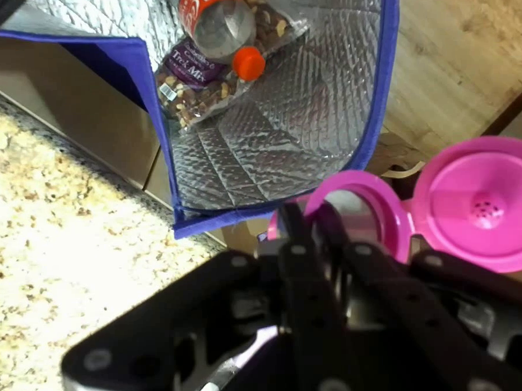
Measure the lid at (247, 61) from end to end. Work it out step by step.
Physical size ≈ 3.3 cm
Endpoints: (237, 51), (260, 74)
Size in the image = sqrt((260 - 237)^2 + (74 - 51)^2) = 33 px
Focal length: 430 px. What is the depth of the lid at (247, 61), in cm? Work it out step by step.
Distance from the camera = focal length * physical size / size in the image = 430 * 3.3 / 33 = 43.0 cm
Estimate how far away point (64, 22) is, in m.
0.567
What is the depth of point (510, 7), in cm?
120.6
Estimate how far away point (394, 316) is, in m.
0.097
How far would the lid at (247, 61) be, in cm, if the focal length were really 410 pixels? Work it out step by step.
Distance from the camera = focal length * physical size / size in the image = 410 * 3.3 / 33 = 41.0 cm
